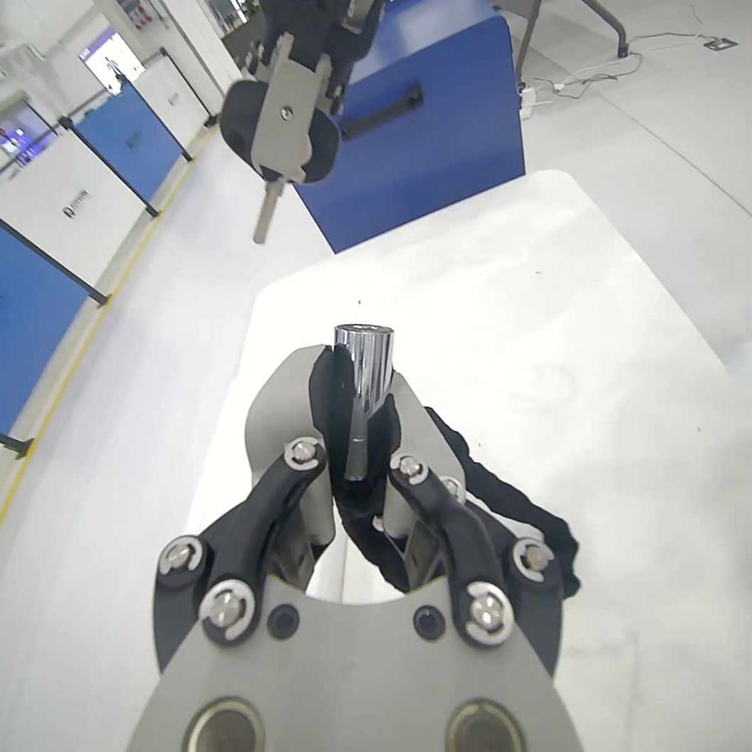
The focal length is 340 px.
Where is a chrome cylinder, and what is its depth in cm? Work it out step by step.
Position in the image: (369, 345)
Edge pixels: (364, 324), (364, 477)
Apparent span = 477 - 324 = 153 px
Actual span: about 4.9 cm
Distance = focal length * actual span / apparent span = 340 * 4.9 / 153 = 10.9 cm
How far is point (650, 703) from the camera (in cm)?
20.3
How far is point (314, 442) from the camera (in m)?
0.085
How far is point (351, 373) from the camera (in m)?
0.105
